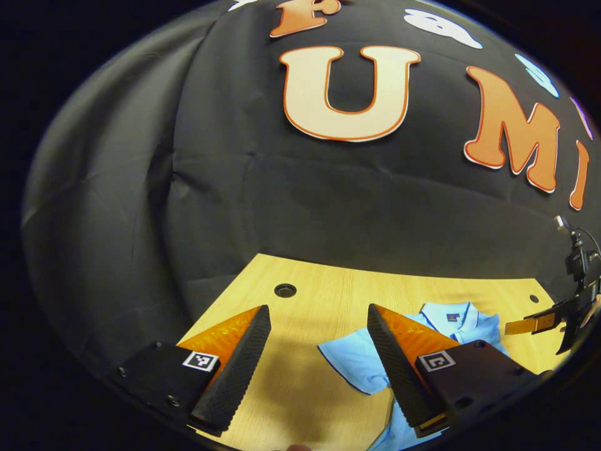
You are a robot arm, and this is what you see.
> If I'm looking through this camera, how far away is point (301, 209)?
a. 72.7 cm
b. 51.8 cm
b
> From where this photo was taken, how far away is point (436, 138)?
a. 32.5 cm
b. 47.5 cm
a
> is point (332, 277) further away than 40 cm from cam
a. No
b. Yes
b
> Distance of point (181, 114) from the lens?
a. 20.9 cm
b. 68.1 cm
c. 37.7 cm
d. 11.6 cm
c
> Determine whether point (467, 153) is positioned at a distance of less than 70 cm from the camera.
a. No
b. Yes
b
